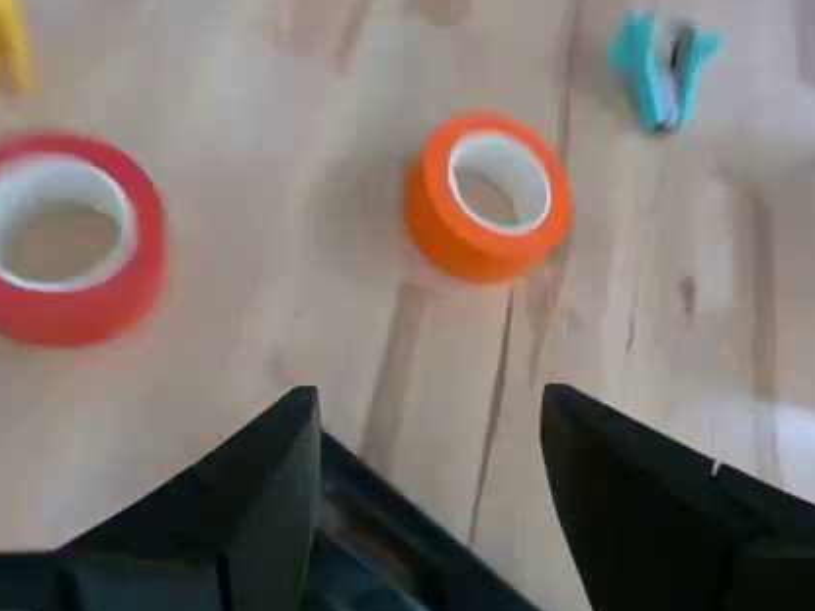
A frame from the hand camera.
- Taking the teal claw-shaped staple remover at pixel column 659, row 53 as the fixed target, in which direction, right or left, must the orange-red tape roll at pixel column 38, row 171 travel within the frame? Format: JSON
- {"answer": "right"}
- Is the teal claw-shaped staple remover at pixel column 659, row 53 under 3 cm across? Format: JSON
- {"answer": false}
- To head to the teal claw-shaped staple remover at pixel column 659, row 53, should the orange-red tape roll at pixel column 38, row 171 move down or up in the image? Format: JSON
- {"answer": "up"}
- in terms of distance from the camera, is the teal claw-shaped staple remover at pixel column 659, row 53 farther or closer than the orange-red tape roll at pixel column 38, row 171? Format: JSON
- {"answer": "farther"}
